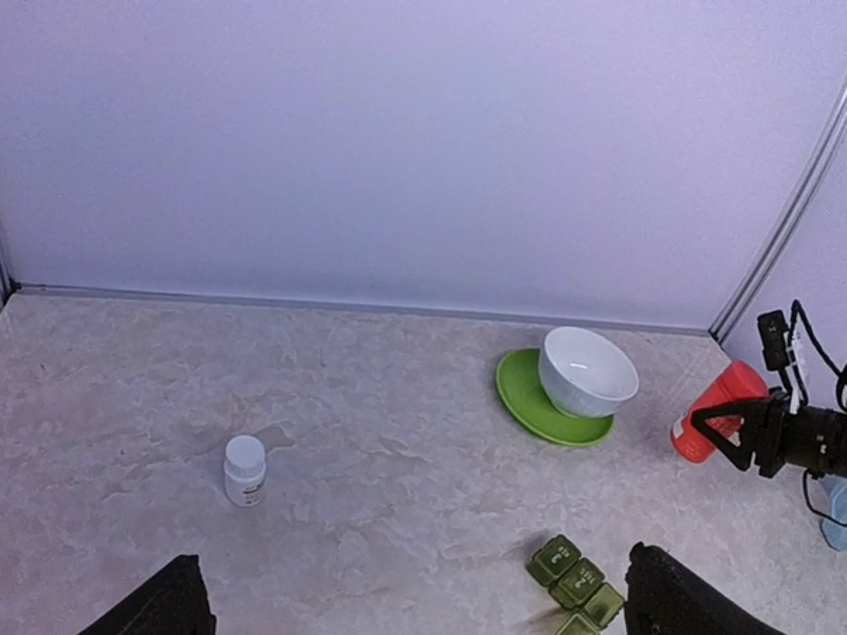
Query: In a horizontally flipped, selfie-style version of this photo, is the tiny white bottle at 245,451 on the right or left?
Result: Right
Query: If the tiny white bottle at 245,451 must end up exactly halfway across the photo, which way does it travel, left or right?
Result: Right
